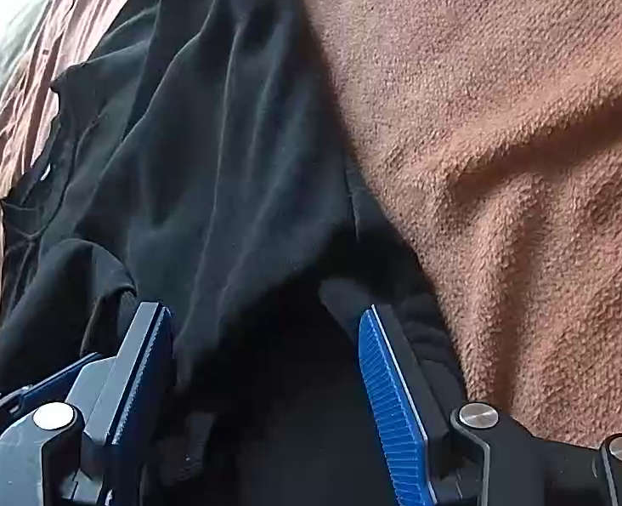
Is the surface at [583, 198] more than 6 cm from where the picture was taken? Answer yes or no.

yes

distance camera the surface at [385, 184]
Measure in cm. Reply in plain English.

Relative to the camera, the surface at [385, 184] sits at a depth of 15.9 cm.

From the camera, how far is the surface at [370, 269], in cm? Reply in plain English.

The distance from the camera to the surface at [370, 269] is 14.8 cm.

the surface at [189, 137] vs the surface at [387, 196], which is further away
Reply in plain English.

Between the surface at [189, 137] and the surface at [387, 196], the object deeper in the scene is the surface at [189, 137].

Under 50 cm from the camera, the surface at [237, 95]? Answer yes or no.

yes

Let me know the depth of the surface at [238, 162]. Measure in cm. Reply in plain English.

Looking through the camera, the surface at [238, 162] is about 18.5 cm away.

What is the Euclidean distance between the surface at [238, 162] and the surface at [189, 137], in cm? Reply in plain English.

The distance of the surface at [238, 162] from the surface at [189, 137] is about 5.0 cm.

